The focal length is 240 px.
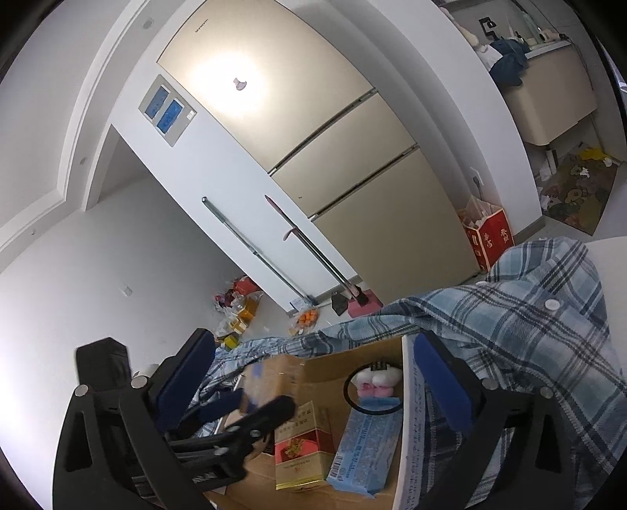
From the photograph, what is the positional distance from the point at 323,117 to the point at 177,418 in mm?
891

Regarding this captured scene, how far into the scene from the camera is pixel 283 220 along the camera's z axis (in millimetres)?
1596

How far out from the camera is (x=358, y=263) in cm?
108.2

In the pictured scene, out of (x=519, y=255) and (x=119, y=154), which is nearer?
(x=519, y=255)

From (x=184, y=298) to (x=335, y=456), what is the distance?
2.994 metres

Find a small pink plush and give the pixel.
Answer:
(374, 379)

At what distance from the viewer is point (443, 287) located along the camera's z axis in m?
1.075

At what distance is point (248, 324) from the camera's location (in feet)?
8.719

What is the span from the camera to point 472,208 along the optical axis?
3.316 ft

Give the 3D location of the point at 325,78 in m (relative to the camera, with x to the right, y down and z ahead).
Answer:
(0.044, -0.638, 0.658)

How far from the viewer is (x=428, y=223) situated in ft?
2.962

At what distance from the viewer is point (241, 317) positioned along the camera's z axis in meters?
2.691

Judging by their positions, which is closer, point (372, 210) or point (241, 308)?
point (372, 210)

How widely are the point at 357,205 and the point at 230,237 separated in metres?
1.154

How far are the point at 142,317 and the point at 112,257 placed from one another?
2.546 ft

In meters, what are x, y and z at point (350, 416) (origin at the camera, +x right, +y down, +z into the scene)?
(0.032, 0.130, 0.171)

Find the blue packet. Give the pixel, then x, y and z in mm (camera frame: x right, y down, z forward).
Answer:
(366, 451), at (39, 138, 132)

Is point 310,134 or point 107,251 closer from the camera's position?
point 310,134

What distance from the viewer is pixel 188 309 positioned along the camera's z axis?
8.683 ft
